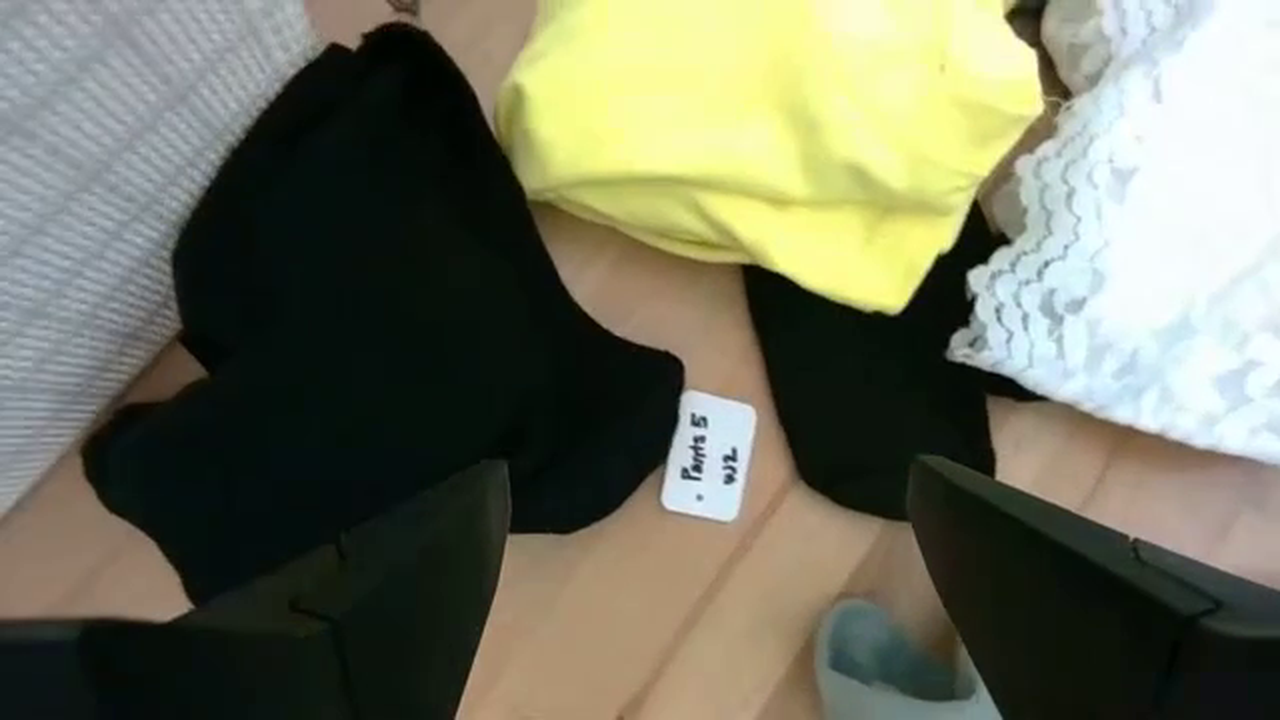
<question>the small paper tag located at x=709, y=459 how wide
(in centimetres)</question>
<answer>3.5 cm</answer>
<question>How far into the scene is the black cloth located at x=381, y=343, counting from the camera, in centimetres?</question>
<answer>21.8 cm</answer>
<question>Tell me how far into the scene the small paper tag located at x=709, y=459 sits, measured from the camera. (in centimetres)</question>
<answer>27.6 cm</answer>
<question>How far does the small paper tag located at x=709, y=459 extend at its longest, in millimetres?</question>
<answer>52 mm</answer>
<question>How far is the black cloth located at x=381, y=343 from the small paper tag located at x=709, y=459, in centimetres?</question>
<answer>13.8 cm</answer>
